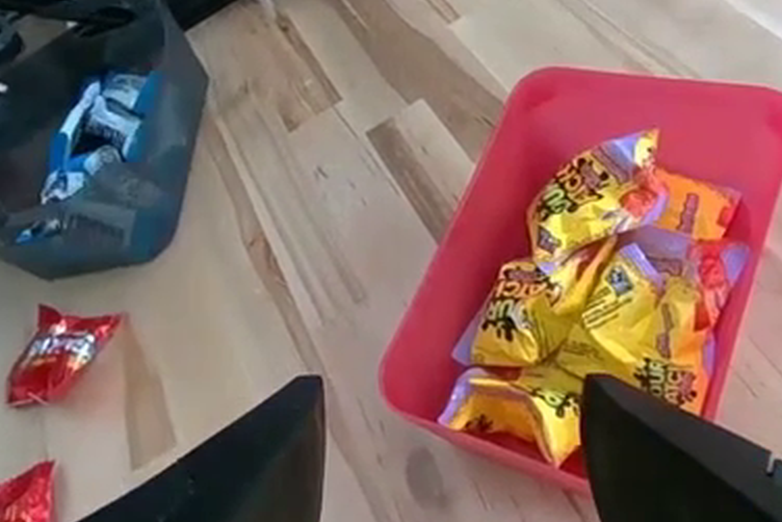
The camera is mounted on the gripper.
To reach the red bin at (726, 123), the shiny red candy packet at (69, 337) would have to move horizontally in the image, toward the right.
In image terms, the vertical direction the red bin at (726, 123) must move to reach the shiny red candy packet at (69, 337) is down.
